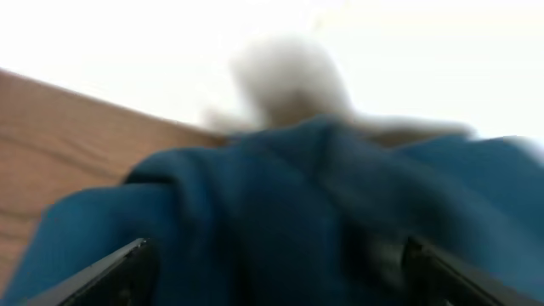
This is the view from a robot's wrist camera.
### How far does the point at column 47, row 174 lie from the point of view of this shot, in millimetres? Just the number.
277

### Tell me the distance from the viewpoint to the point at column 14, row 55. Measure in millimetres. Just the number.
303

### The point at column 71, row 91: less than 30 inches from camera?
Yes.

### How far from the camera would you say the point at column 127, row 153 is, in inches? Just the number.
11.7

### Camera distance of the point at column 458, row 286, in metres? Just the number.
0.063

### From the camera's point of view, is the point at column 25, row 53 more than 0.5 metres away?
No.

